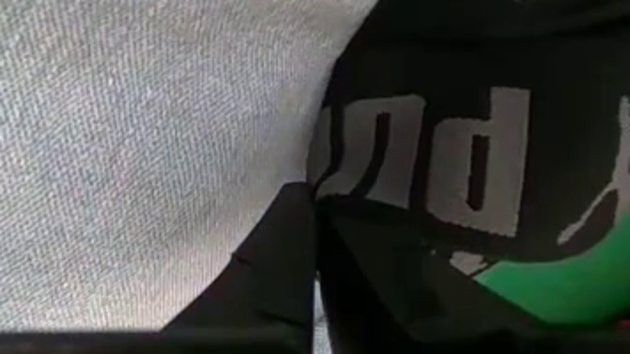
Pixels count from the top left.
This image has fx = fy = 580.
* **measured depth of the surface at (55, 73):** 0.084 meters.
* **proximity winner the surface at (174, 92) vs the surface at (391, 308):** The surface at (391, 308).
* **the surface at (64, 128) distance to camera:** 0.090 meters.
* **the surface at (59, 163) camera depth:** 0.093 meters.
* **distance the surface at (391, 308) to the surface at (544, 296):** 0.270 meters.
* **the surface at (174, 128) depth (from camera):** 0.099 meters.
